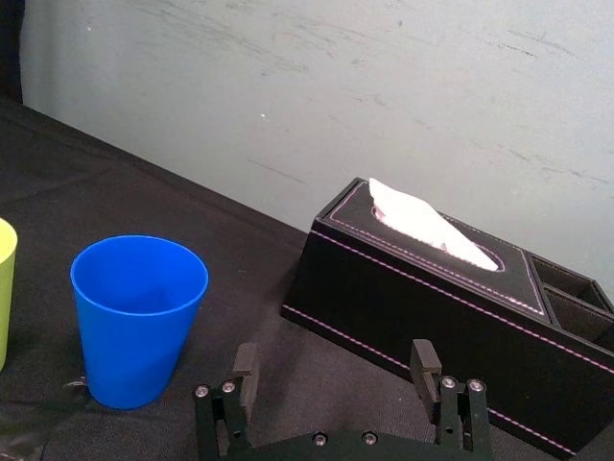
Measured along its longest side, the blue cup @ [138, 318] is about four inches.
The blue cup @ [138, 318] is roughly two inches across.
